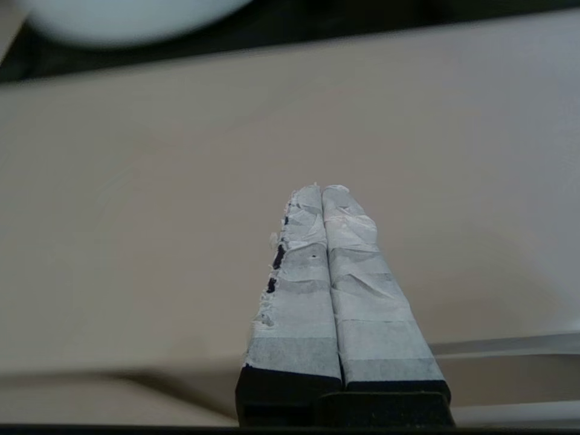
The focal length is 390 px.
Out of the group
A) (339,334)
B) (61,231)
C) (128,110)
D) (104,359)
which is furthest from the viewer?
(128,110)

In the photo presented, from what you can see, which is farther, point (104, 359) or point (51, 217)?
point (51, 217)

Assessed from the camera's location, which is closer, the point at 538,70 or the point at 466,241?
the point at 466,241

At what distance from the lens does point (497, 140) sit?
0.953 ft

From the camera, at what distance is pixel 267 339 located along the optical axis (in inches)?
3.18

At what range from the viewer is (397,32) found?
37.3 centimetres

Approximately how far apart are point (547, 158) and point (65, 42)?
0.468 meters

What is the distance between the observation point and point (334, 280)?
9.6 cm

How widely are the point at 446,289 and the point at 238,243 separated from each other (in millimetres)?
135

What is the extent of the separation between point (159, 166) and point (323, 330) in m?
0.263

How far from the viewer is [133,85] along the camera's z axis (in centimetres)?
37.1

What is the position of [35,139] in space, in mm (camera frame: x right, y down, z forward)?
(-226, -69, 345)

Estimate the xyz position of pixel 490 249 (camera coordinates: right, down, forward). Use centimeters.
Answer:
(12.6, 2.0, 24.5)

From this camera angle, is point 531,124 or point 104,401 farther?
point 531,124

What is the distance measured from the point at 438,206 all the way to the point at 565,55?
0.196 m

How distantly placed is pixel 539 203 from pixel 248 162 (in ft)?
0.673

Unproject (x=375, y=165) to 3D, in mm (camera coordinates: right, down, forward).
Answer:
(63, -38, 290)

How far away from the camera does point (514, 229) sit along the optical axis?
0.822 ft

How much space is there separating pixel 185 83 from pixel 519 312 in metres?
0.323

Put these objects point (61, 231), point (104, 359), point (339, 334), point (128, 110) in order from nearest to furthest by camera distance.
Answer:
point (339, 334)
point (104, 359)
point (61, 231)
point (128, 110)

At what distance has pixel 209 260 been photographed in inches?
10.33

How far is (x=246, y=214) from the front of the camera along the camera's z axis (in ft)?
0.916

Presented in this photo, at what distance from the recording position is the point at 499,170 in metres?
0.276
